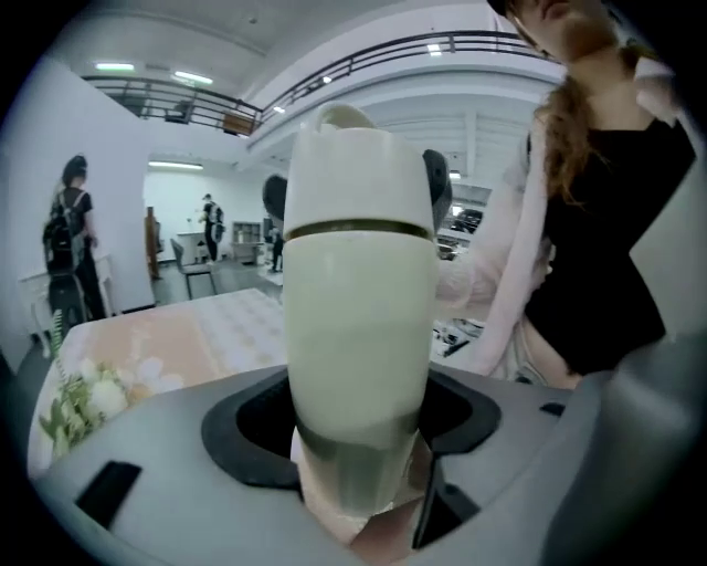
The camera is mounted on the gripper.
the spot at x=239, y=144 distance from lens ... 2.450 m
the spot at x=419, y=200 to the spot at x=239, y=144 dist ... 4.386 m
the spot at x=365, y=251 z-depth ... 0.104 m
